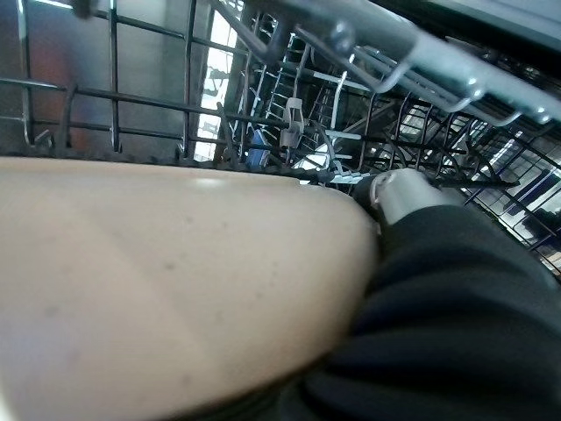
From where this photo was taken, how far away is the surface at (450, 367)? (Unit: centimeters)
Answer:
The surface at (450, 367) sits about 4.0 cm away.
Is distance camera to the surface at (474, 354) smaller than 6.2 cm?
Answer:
Yes
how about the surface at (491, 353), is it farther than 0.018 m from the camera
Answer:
Yes
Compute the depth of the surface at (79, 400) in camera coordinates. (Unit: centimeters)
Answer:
Around 4.3 cm.
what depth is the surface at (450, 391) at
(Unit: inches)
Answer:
The depth is 1.6 in.
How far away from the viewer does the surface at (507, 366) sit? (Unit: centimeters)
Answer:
3.7 cm, roughly.
